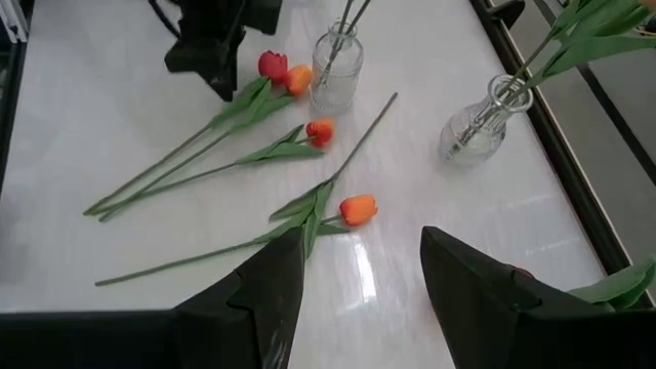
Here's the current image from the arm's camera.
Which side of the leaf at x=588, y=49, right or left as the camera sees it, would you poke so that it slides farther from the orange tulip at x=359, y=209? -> Left.
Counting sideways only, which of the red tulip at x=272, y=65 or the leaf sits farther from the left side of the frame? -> The leaf.
